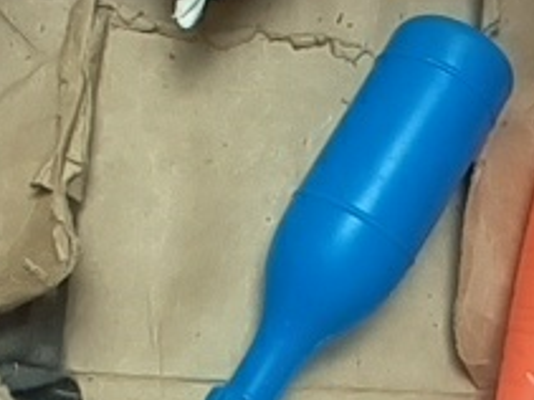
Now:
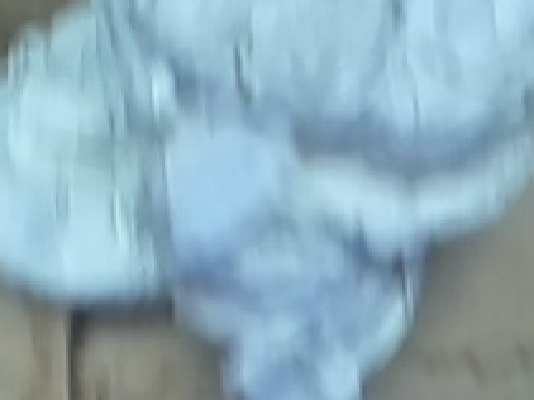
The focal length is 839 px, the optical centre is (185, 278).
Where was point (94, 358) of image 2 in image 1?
out of view
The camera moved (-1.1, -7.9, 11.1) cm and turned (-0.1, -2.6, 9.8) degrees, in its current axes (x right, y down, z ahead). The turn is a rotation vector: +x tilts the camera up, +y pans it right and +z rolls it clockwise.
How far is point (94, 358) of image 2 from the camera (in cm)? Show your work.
In image 1: out of view, so can't triangulate
Estimated depth ≈ 10.5 cm
